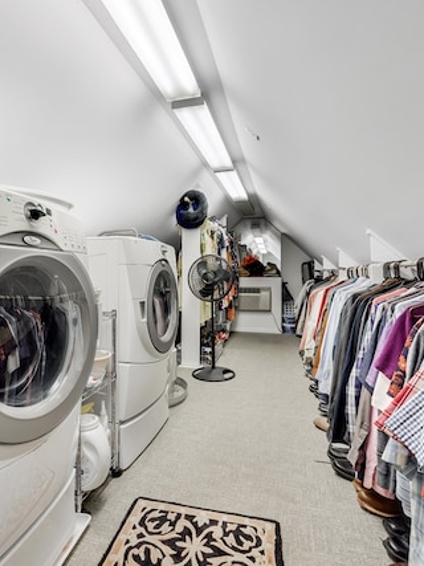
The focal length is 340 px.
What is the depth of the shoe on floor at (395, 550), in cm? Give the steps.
Endpoints: (394, 535), (394, 565)
Actual span: about 11.1 cm
Span in pixels = 565 - 535 = 30 px
Distance from the camera = focal length * actual span / span in pixels = 340 * 11.1 / 30 = 125.8 cm
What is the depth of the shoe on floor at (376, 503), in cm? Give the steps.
Endpoints: (356, 495), (400, 514)
Actual span: about 21.2 cm
Span in pixels = sqrt((400 - 356)^2 + (514 - 495)^2) = 48 px
Distance from the camera = focal length * actual span / span in pixels = 340 * 21.2 / 48 = 150.2 cm
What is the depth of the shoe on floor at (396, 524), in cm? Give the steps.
Endpoints: (382, 523), (410, 523)
Actual span: about 11.4 cm
Span in pixels = 410 - 382 = 28 px
Distance from the camera = focal length * actual span / span in pixels = 340 * 11.4 / 28 = 138.4 cm
